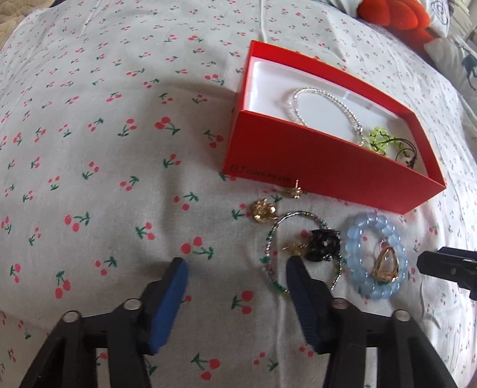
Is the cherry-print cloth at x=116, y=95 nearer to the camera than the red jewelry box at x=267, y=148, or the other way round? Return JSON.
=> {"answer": "red jewelry box"}
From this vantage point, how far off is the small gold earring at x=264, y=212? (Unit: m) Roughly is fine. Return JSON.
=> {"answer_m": 0.14}
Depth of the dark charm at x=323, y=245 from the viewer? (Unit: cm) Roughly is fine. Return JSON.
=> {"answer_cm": 13}
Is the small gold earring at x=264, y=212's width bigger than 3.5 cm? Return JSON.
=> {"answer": false}
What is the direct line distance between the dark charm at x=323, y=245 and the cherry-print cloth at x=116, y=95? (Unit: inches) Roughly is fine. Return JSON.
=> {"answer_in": 8}
